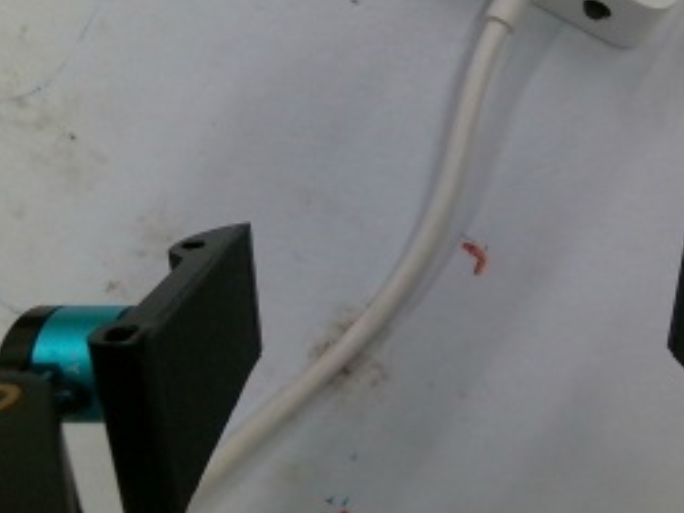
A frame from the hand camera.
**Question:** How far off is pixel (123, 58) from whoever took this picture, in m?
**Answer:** Roughly 0.210 m.

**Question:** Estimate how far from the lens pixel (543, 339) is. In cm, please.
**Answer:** It's about 18.7 cm away.

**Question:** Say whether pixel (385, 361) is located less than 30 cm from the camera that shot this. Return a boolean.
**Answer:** True

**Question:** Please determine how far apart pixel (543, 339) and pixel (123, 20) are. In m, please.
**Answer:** Close to 0.177 m.

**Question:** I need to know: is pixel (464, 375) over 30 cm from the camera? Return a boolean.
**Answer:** False

